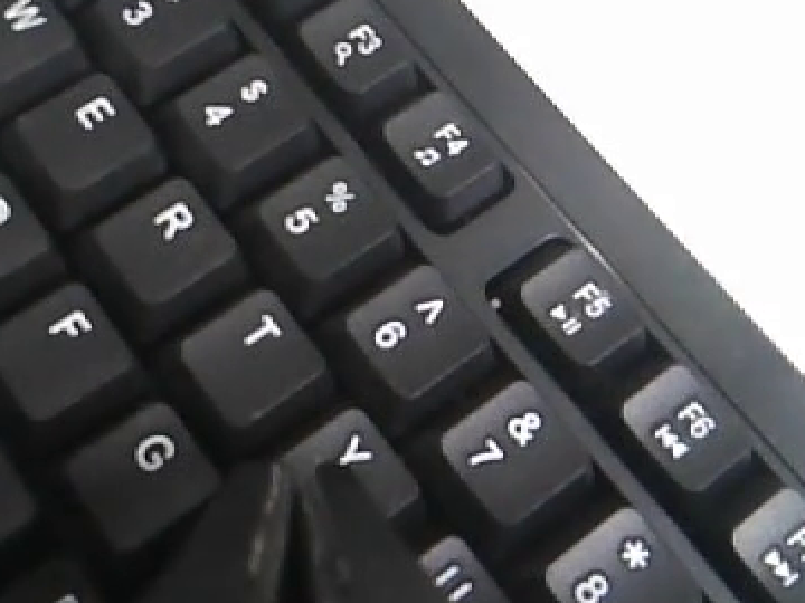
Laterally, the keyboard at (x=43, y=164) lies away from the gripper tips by 3.1cm to the left.
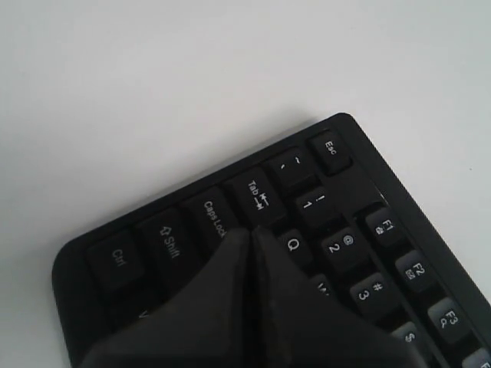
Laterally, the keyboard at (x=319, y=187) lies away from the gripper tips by 2.9cm to the right.
